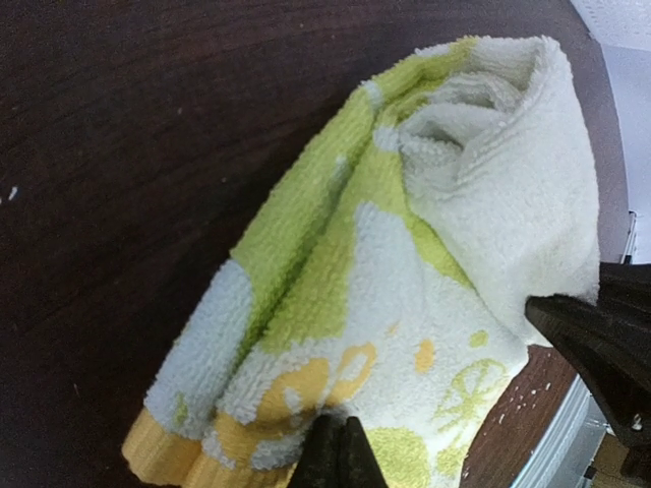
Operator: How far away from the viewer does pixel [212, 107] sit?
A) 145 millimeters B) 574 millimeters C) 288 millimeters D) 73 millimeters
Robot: D
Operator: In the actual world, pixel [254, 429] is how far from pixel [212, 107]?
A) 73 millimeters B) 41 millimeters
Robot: A
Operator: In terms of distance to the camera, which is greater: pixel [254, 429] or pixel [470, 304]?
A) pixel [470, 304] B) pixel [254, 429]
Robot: A
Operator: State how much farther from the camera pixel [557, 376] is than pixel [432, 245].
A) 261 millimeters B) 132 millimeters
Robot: B
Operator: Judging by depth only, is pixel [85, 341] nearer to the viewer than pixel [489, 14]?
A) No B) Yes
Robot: B
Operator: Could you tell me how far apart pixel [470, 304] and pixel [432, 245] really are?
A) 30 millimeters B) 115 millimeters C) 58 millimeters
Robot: A
